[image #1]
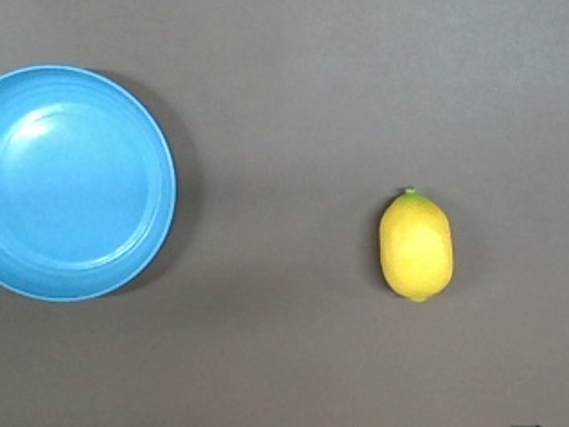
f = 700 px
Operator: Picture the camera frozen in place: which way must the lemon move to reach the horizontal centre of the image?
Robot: Left.
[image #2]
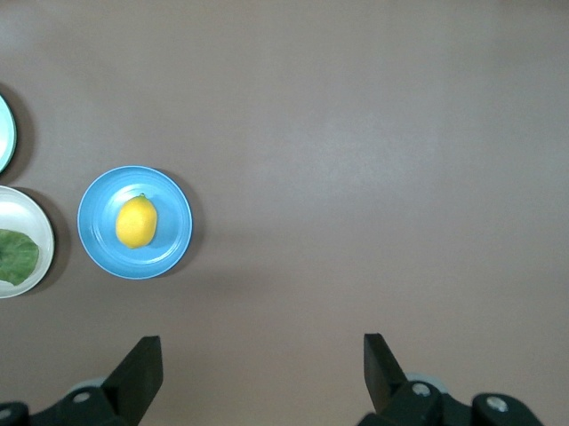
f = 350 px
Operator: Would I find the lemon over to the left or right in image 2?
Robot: Left.
